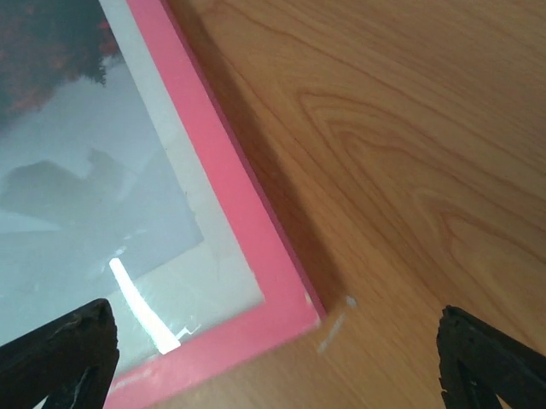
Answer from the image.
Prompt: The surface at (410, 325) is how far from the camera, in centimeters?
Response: The depth is 16.0 centimetres.

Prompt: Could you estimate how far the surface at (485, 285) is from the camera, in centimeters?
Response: I'd say 15.4 centimetres.

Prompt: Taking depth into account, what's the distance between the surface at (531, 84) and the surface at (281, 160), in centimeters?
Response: The distance is about 12.9 centimetres.

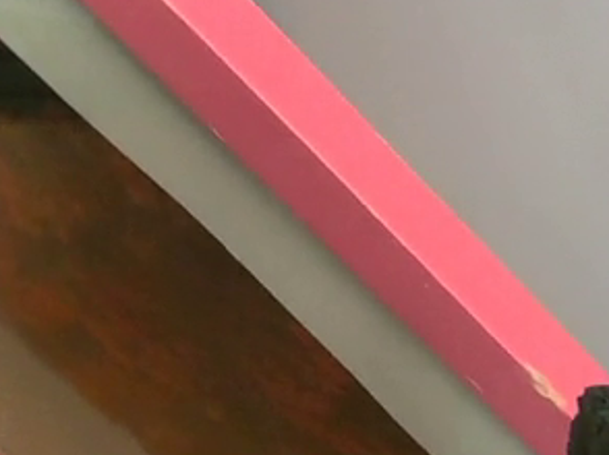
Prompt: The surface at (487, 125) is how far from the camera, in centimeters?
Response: The depth is 78.5 centimetres.

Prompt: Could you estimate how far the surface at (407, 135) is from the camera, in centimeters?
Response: I'd say 84.6 centimetres.

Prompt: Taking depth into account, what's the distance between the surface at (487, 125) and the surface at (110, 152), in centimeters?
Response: The distance is about 61.3 centimetres.

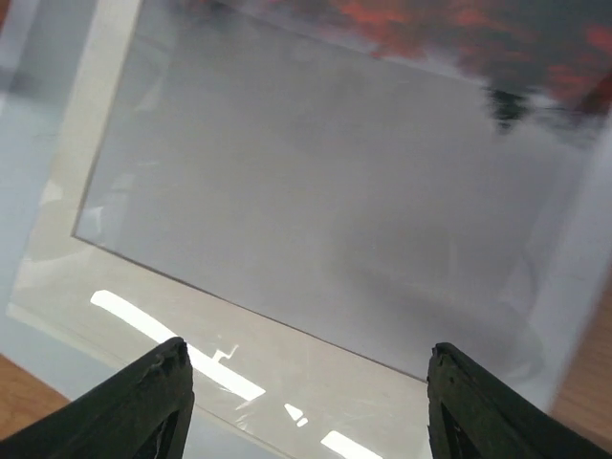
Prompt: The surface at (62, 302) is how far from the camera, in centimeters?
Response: The depth is 18.6 centimetres.

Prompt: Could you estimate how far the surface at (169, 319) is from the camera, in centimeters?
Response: I'd say 16.9 centimetres.

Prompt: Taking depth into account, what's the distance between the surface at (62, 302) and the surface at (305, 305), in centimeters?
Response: The distance is about 12.6 centimetres.

